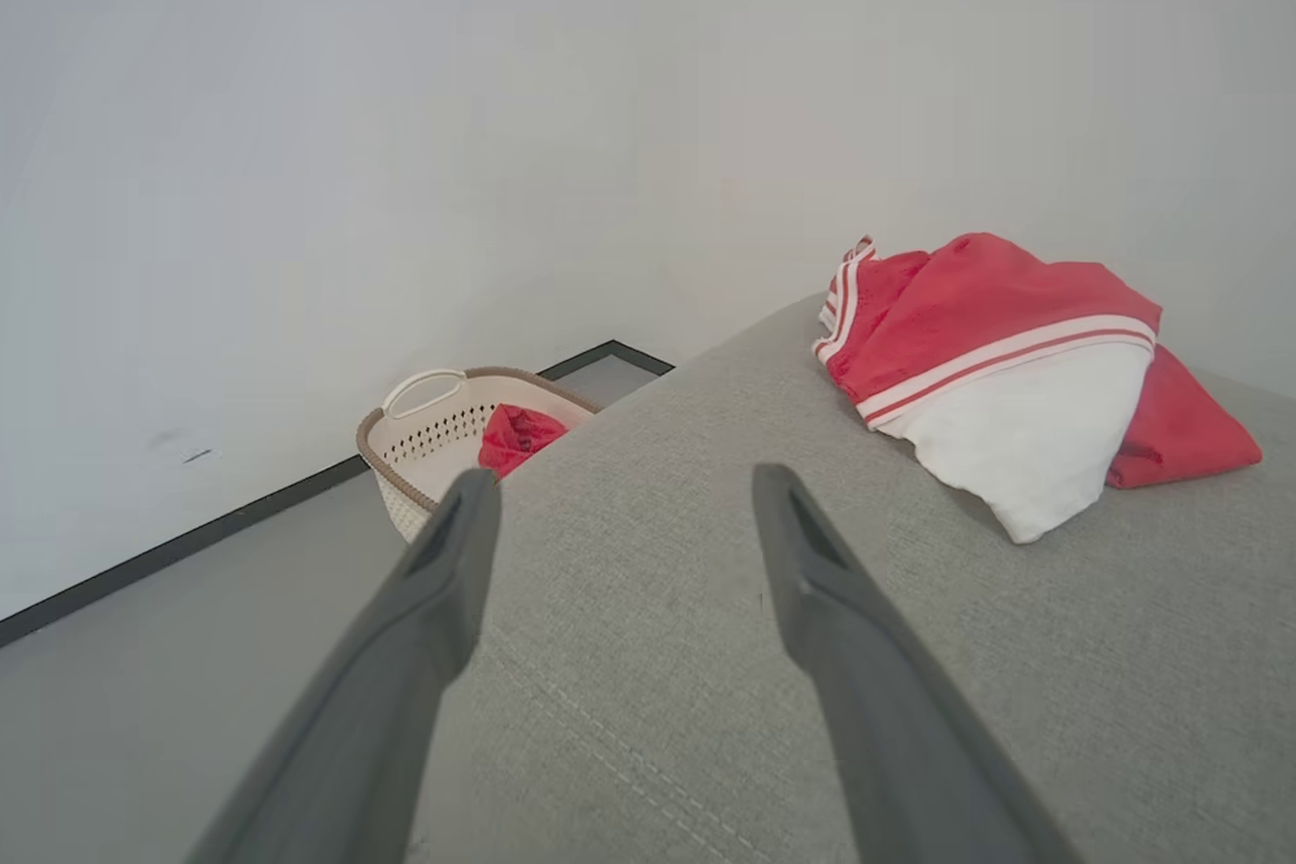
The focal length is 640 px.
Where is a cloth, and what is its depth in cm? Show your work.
Position in the image: (525, 430)
Edge pixels: (478, 458), (541, 412)
Apparent size = √((541 - 478)² + (458 - 412)²) = 78 px
Actual size ≈ 10.1 cm
Depth = focal length × actual size / apparent size = 640 × 10.1 / 78 = 82.9 cm
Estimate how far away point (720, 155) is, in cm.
90.3
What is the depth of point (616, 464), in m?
0.368
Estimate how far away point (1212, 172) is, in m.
0.566
